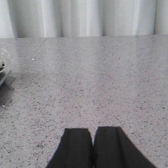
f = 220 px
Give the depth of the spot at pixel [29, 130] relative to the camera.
27 cm
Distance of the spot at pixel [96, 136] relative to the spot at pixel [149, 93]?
26 cm
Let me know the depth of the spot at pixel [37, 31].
71 cm
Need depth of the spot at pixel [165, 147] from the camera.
23 cm
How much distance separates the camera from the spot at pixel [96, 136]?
10 cm
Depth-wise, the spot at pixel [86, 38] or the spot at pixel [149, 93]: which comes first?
the spot at pixel [149, 93]
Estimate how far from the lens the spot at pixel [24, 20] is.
70 cm
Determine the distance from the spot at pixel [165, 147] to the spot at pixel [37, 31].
58 cm
